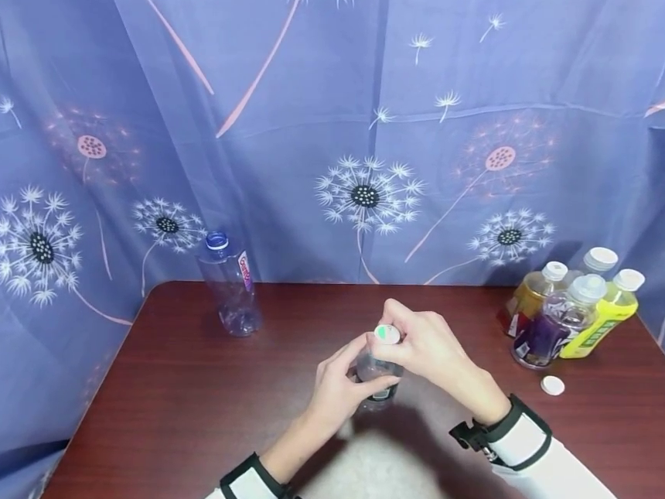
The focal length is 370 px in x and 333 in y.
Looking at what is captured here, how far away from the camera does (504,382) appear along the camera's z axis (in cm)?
63.4

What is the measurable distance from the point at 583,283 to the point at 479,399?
25.5cm

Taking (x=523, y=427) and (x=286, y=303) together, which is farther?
(x=286, y=303)

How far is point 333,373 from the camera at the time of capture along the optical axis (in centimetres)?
45.9

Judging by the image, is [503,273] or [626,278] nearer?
[626,278]

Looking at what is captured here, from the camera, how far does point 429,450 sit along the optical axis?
544 mm

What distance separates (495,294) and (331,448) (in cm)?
47.4

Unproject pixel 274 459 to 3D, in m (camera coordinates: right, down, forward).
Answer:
(-0.067, 0.269, 0.416)

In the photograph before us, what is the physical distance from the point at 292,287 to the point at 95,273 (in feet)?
1.23

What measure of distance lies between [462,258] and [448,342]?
32.7 cm

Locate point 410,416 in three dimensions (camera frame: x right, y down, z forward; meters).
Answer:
(0.123, 0.295, 0.578)

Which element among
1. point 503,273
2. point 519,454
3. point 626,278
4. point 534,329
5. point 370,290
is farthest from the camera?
point 370,290

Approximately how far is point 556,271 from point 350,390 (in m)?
0.38

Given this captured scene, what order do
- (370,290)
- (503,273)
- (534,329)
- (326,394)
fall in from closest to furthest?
1. (326,394)
2. (534,329)
3. (503,273)
4. (370,290)

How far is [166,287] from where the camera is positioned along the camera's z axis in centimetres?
79.6

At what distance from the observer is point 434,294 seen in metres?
0.79

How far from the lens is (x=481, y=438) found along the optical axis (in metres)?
0.39

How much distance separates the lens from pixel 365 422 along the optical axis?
0.57m

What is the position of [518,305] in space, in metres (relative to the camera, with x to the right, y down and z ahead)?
(0.324, 0.109, 0.645)

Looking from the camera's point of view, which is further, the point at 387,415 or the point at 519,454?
the point at 387,415

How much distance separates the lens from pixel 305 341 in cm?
70.0

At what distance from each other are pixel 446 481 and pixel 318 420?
236 millimetres

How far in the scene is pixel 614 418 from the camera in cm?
57.2
